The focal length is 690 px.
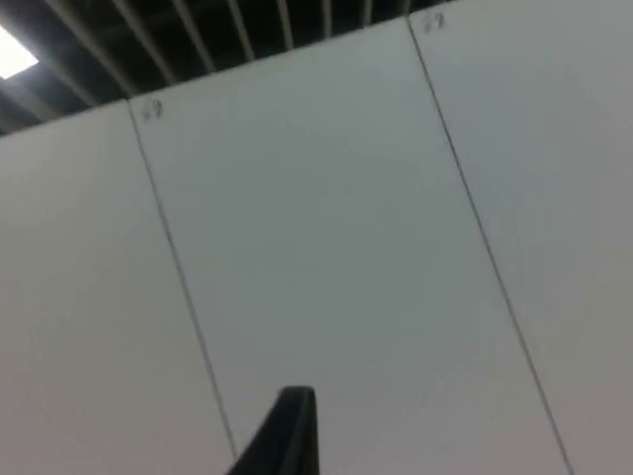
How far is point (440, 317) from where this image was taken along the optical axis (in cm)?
87.3

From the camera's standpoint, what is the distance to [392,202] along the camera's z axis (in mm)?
896

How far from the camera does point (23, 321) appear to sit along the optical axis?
34.92 inches

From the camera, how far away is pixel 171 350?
0.874m

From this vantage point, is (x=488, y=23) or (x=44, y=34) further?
(x=44, y=34)

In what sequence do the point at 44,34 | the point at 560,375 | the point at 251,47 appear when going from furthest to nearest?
the point at 251,47 → the point at 44,34 → the point at 560,375

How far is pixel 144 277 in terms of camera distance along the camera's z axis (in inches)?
35.03

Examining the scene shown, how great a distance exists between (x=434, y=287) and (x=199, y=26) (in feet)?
8.761

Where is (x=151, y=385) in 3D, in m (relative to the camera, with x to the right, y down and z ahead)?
(-0.205, 0.184, 0.868)

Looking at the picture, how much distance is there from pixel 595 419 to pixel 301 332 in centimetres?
38.0

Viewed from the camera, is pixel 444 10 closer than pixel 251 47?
Yes

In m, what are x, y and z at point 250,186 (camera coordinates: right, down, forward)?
(-0.086, -0.067, 0.904)

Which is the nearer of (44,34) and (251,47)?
(44,34)

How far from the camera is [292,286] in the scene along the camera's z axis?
0.883 m

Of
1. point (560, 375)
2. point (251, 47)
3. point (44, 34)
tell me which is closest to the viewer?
point (560, 375)

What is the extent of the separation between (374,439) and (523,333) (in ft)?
0.753

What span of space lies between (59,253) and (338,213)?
14.24 inches

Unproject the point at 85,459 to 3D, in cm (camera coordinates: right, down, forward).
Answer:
(-28.2, 27.2, 85.6)

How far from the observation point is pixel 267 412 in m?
0.861

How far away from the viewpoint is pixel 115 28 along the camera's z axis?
3034 mm

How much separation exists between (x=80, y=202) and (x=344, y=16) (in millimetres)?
2759

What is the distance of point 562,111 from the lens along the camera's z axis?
2.990 ft

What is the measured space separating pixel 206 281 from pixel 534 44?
0.538 metres
